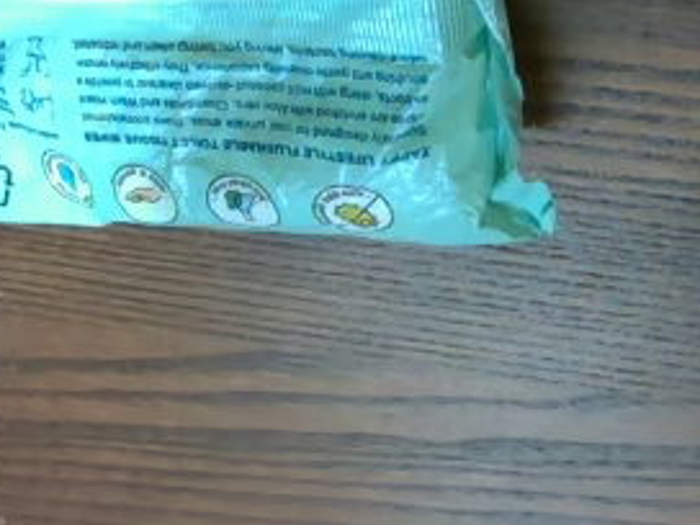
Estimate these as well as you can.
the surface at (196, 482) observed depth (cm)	22.4
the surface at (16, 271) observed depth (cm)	19.7
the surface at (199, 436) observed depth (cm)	21.4
